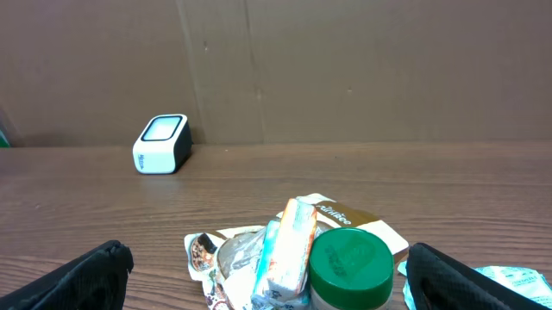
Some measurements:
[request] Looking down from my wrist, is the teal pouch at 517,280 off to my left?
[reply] No
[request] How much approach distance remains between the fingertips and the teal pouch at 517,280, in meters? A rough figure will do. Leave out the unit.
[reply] 0.11
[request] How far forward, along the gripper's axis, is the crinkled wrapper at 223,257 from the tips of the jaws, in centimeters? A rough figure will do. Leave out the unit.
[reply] 16
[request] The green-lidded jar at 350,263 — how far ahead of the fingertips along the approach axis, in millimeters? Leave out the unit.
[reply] 86
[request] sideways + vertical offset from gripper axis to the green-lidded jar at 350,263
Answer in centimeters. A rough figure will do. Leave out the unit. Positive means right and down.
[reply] [6, 9]
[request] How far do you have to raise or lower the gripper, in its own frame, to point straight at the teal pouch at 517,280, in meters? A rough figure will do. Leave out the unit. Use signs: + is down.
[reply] 0.13
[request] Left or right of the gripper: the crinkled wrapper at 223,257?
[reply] left
